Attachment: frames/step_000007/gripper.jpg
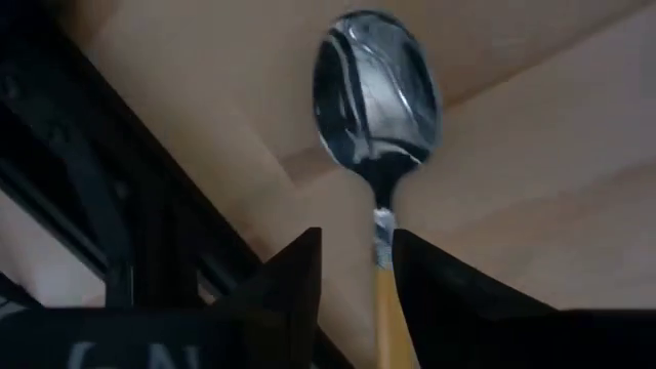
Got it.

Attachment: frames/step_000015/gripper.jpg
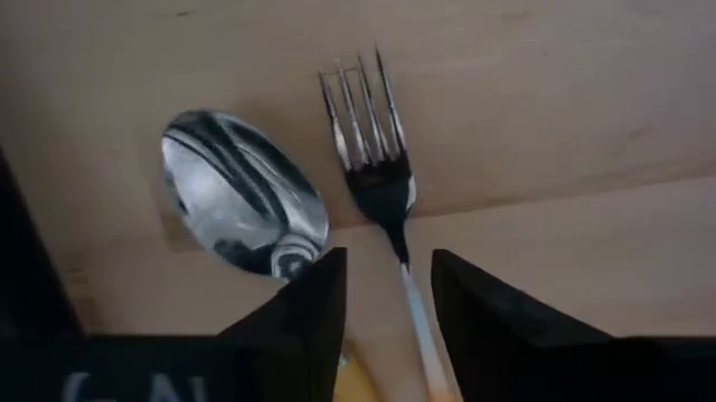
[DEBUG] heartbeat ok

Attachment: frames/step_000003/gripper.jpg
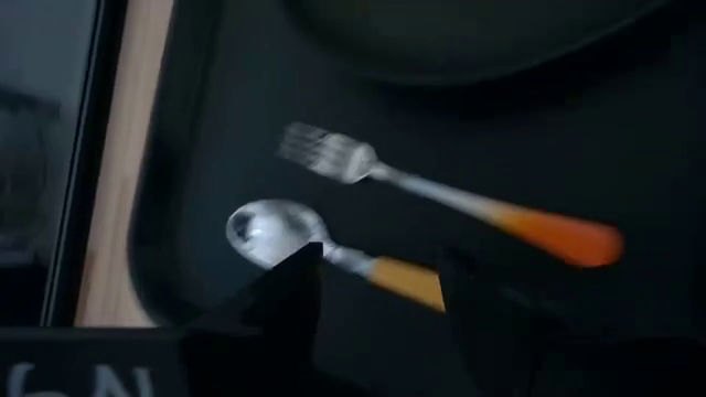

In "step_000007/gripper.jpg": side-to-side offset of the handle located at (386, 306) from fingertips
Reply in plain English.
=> Best guess: 1.6 centimeters right.
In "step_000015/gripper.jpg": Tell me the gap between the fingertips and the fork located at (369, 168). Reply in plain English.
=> Around 3.2 centimeters, I'd say.
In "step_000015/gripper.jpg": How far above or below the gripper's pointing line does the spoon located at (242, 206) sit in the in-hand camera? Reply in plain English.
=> Moving 1.7 centimeters up aligns it.
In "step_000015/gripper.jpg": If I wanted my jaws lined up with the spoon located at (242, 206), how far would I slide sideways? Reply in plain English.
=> About 4.6 centimeters left, I think.
